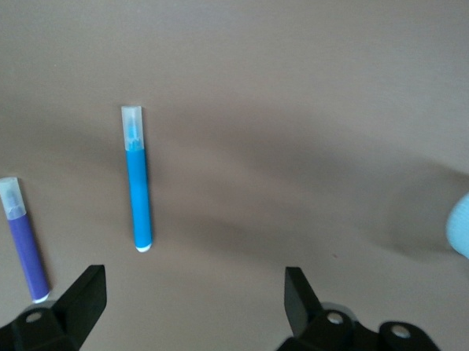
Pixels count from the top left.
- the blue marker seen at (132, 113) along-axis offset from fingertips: 3.5 in
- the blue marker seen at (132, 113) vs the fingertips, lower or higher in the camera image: higher
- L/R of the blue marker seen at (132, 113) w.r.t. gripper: left
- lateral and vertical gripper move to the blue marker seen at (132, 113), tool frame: 2.2 in left, 3.6 in up
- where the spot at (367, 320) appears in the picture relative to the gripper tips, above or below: below
